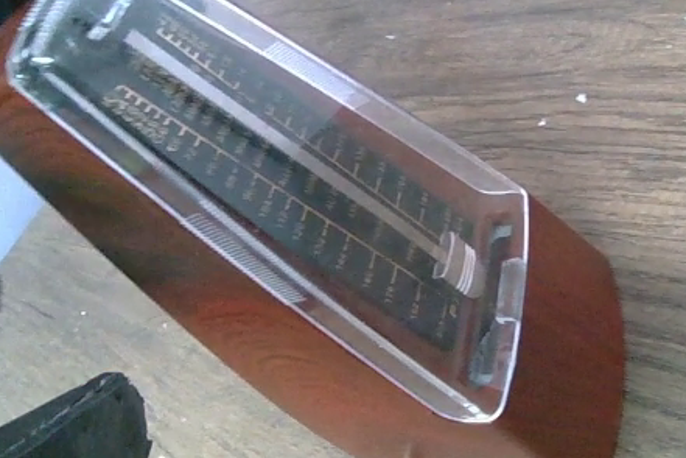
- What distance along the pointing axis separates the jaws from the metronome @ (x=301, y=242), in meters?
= 0.051
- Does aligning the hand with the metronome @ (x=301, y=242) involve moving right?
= No
